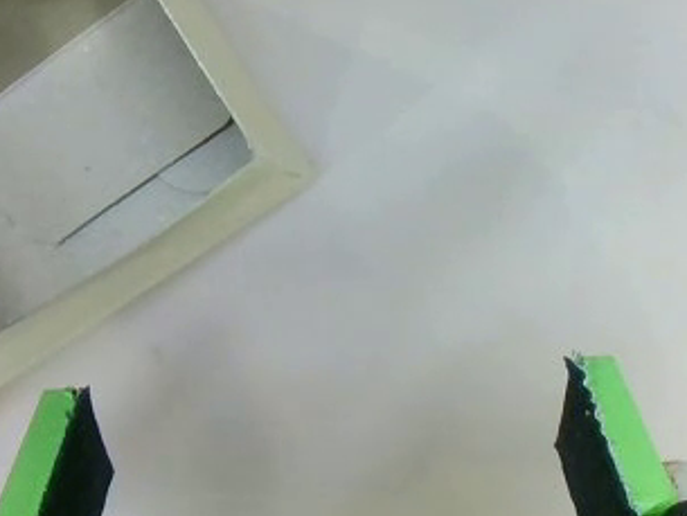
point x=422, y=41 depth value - 24.1 centimeters
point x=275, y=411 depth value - 24.9 centimeters
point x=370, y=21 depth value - 24.3 centimeters
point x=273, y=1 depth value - 24.6 centimeters
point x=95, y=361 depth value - 25.6 centimeters
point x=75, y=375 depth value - 25.7 centimeters
